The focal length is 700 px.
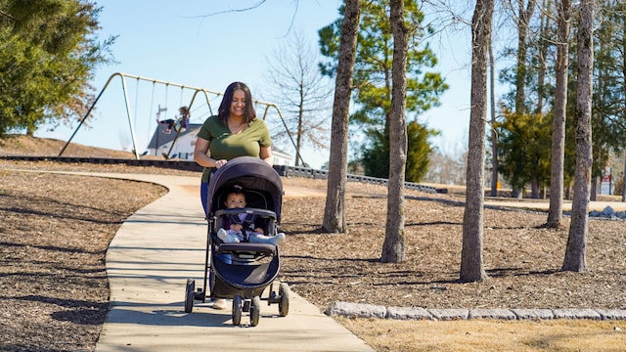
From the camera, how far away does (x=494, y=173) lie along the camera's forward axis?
3250 centimetres

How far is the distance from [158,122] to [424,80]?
43.1 ft

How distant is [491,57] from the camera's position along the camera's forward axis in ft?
61.8

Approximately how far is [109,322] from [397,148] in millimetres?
5277

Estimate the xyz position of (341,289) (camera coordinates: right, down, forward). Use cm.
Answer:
(33, 132, 804)

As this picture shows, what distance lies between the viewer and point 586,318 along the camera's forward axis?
22.2 ft

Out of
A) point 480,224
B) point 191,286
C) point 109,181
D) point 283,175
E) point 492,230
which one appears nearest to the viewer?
point 191,286

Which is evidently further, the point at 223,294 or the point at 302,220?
the point at 302,220

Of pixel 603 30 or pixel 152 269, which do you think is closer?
pixel 152 269

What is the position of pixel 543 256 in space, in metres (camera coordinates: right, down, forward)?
(3.65, 1.28, 11.02)

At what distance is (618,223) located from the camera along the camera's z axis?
50.0ft

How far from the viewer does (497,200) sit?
77.7 ft

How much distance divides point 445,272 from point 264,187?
4209mm

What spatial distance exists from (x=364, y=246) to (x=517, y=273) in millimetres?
2768

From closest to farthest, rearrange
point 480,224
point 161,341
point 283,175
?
point 161,341
point 480,224
point 283,175

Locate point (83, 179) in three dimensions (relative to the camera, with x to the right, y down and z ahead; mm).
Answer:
(-6461, 96, 19609)

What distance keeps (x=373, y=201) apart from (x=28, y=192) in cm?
794

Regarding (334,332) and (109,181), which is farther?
(109,181)

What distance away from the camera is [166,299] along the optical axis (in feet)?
22.8

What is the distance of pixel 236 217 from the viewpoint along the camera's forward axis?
19.9 feet

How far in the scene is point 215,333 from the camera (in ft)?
18.2

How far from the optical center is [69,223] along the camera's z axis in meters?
12.4

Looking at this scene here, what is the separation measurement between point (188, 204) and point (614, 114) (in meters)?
20.6
